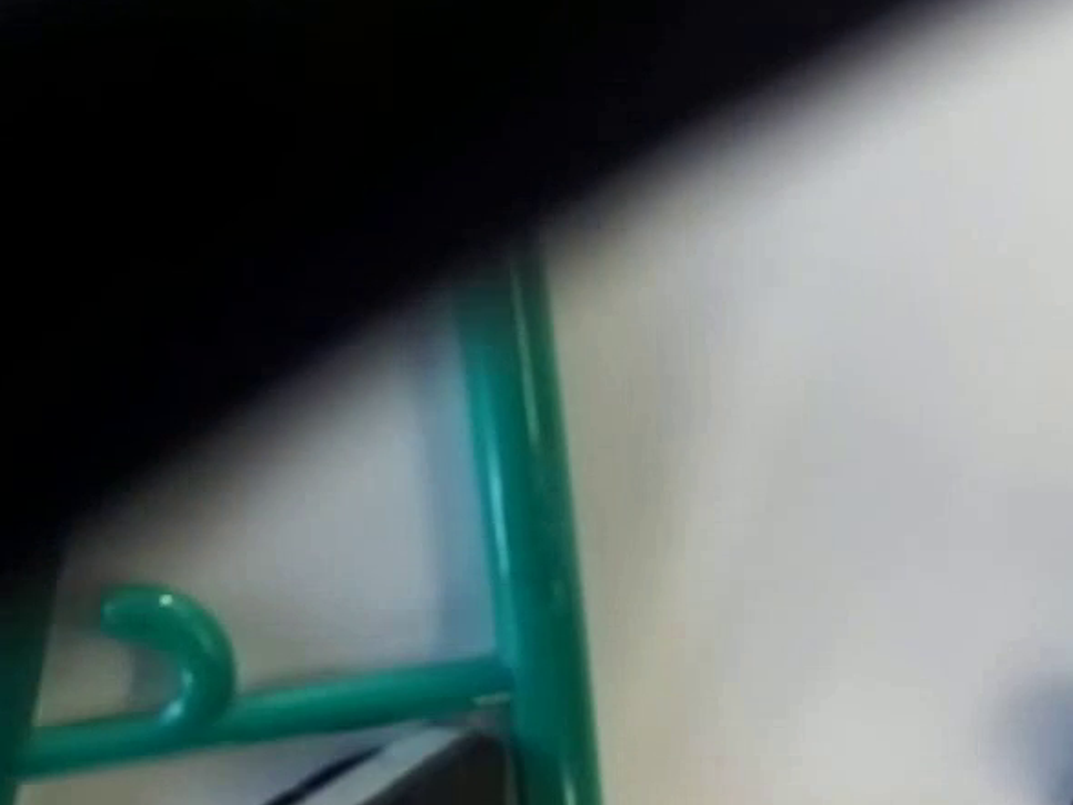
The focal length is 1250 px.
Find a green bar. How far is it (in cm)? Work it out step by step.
Pixel: (392, 696)
Edge pixels: (21, 753), (509, 679)
Size in the image = sqrt((509 - 21)^2 + (753 - 679)^2) = 494 px
True size ≈ 5.0 cm
Distance from the camera = focal length * true size / size in the image = 1250 * 5.0 / 494 = 12.7 cm
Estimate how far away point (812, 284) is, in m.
0.122
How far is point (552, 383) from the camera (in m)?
0.122
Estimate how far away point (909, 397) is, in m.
0.126
